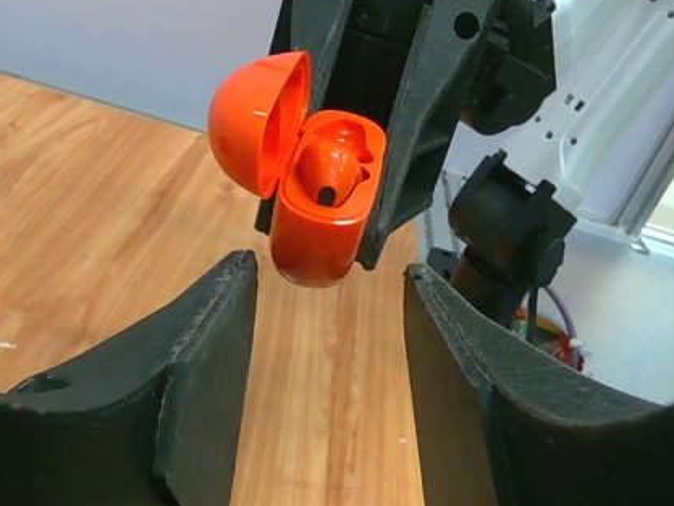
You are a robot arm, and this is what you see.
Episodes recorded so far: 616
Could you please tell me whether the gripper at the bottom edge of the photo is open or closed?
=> It is open.
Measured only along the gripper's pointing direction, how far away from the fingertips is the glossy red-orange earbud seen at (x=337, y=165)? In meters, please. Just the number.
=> 0.006
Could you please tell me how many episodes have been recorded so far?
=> 616 episodes
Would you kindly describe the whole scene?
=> Two dark gripper jaws reach in from the bottom of the view, while another black gripper holds a glossy red-orange case with its lid open and an earbud inside. Below is a surface with a light wood grain, and on the right there are black mechanical parts and a pale structure. A plain pale surface fills the upper left.
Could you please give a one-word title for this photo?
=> Robotics
